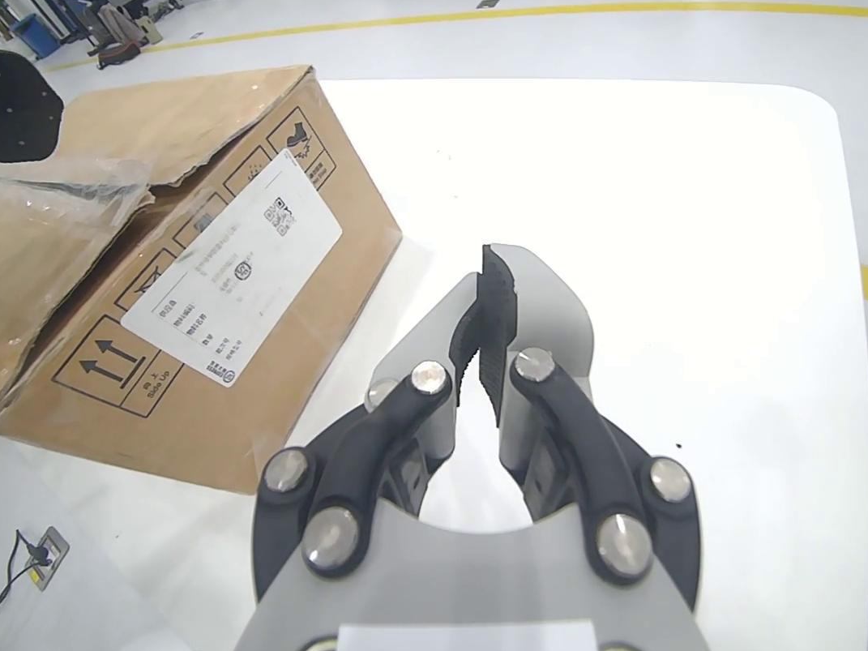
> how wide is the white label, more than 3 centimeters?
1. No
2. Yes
2
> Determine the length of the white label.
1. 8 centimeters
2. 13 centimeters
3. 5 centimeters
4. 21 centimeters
2
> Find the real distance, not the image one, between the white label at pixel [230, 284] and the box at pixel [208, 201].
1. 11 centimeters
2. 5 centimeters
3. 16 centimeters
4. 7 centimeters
2
